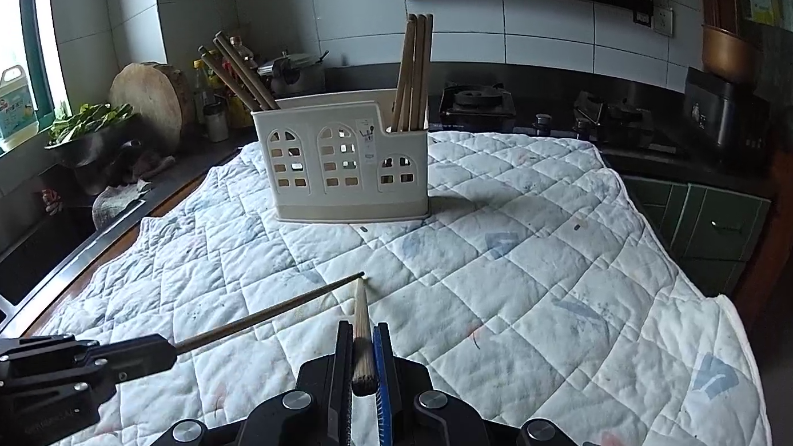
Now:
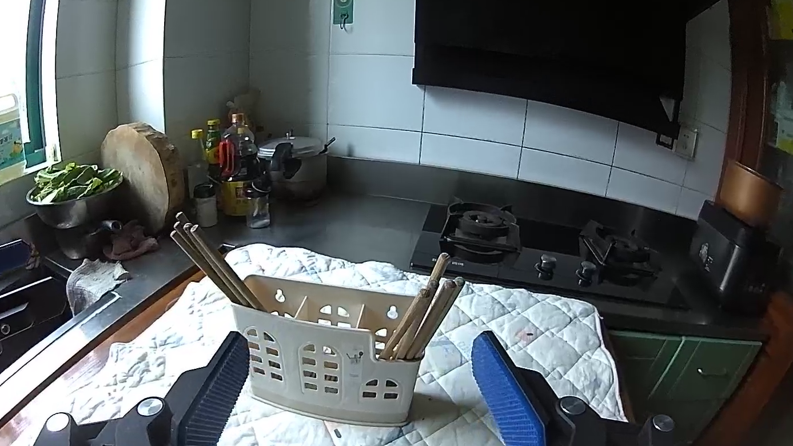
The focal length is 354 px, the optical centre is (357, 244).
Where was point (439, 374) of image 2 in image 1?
[452, 185]
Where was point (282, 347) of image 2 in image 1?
[303, 142]
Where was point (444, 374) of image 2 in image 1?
[457, 184]
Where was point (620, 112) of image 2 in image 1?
out of view
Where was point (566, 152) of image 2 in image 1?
[548, 35]
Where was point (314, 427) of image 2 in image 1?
[341, 228]
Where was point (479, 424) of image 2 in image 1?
[498, 213]
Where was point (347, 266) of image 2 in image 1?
hidden
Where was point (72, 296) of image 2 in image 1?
[98, 219]
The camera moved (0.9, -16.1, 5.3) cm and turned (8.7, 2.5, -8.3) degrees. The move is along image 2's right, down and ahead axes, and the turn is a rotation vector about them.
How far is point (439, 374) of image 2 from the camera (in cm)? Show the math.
In image 1: (452, 185)
Lens distortion: too large to triangulate
Depth ≈ 42.6 cm
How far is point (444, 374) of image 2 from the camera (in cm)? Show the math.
In image 1: (457, 184)
Lens distortion: too large to triangulate
Depth ≈ 42.6 cm
